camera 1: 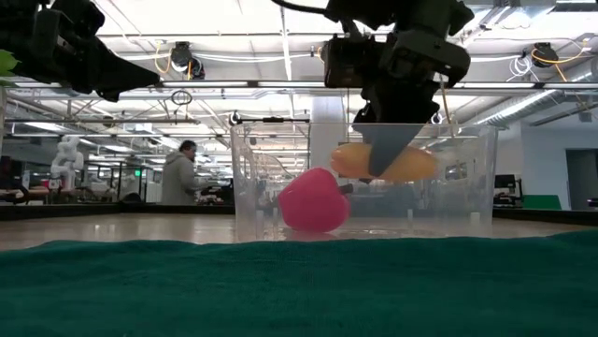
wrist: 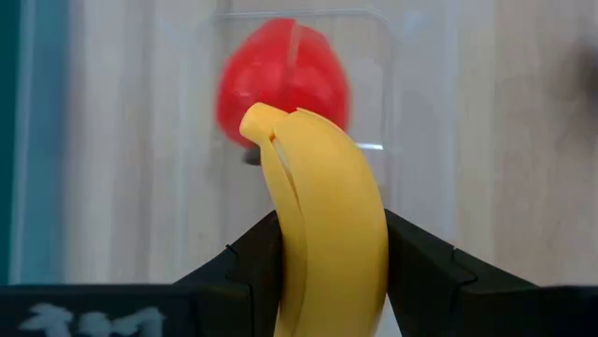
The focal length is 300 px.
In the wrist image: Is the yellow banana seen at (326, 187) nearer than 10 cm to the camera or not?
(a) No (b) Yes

(b) Yes

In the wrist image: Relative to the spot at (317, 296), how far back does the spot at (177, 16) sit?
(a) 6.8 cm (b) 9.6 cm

(b) 9.6 cm

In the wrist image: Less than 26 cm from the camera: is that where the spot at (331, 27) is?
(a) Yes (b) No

(a) Yes

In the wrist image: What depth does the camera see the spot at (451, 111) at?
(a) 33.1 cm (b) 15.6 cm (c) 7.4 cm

(b) 15.6 cm

